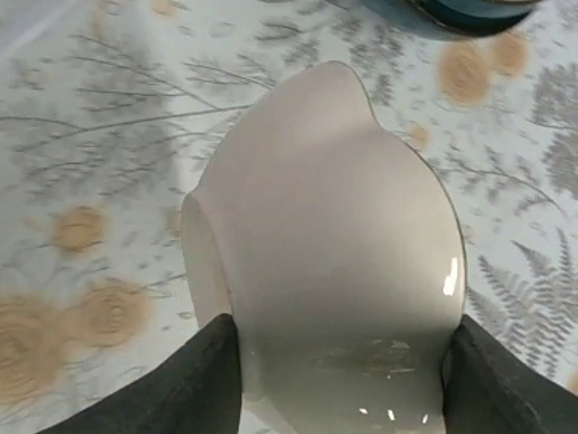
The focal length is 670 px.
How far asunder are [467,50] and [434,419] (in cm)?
30.1

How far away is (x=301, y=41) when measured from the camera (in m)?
0.342

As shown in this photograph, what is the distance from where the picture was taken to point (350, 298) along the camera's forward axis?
0.432ft

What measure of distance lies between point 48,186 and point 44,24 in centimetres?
6.7

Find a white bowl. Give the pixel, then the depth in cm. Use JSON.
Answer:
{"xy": [335, 262], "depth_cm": 13.1}

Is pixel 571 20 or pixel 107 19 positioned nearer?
pixel 107 19

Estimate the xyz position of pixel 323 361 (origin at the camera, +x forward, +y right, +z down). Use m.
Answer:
(0.137, 0.007, 0.030)

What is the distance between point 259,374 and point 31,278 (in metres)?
0.174

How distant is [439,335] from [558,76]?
1.157 ft

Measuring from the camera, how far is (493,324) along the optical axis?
0.406 meters

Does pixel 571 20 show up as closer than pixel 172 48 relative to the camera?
No

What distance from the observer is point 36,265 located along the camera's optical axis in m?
0.285

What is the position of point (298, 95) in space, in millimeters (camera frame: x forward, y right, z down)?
(149, 2, -27)

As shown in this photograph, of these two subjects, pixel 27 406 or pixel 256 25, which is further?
pixel 256 25

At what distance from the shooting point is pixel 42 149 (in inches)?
11.28

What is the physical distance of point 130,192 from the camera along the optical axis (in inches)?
11.93

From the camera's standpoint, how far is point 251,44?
0.330 m

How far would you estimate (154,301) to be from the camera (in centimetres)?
30.8
